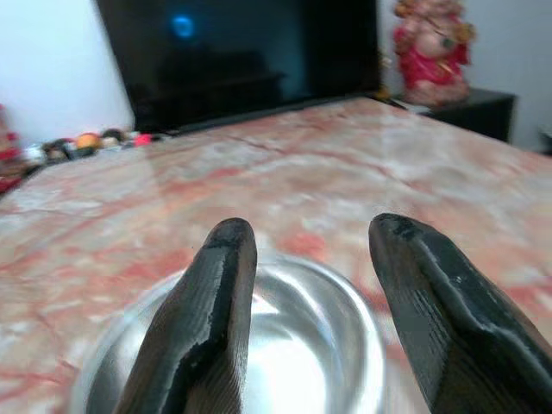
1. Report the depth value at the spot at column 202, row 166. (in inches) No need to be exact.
26 in.
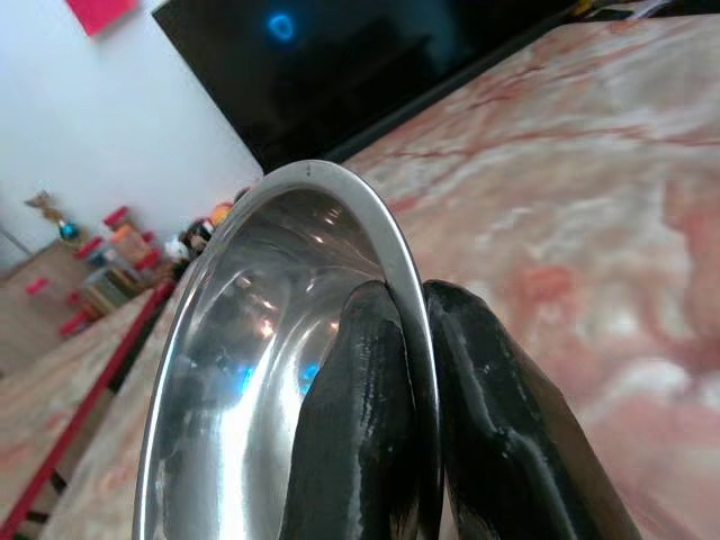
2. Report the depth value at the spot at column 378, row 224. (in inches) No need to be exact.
4 in.
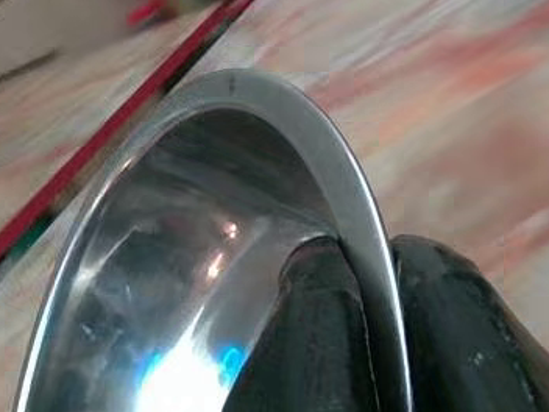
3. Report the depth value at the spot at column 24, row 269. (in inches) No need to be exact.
22 in.
